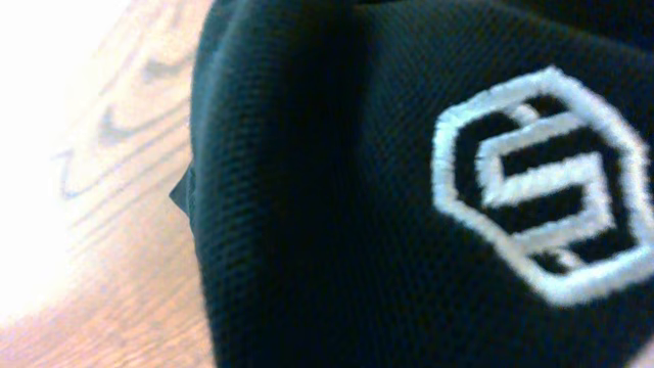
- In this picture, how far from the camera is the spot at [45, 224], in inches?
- 13.4in
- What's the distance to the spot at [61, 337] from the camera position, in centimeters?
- 32.6cm
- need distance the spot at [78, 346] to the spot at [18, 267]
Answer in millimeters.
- 138mm
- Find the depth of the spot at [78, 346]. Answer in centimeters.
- 31.1cm
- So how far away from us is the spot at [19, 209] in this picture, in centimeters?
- 36.6cm
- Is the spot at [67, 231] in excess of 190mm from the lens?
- Yes
